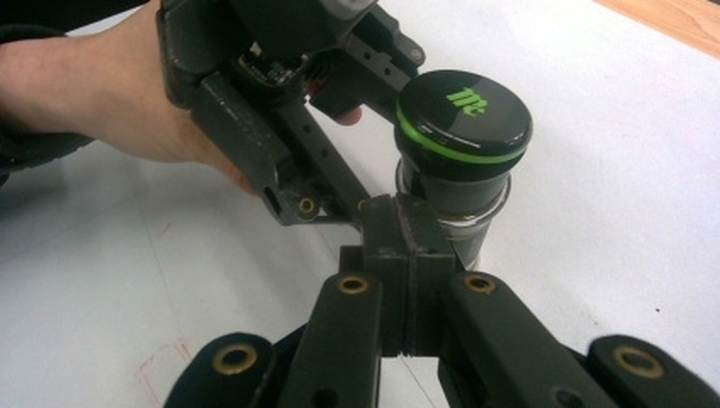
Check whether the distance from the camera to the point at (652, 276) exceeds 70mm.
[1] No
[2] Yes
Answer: 2
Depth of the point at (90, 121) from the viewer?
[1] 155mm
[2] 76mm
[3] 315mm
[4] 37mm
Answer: 1
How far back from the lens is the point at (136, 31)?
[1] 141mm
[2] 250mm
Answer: 1
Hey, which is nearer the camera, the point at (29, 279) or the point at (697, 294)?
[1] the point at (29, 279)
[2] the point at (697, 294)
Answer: 2
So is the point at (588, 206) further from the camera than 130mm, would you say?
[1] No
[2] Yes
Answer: 2
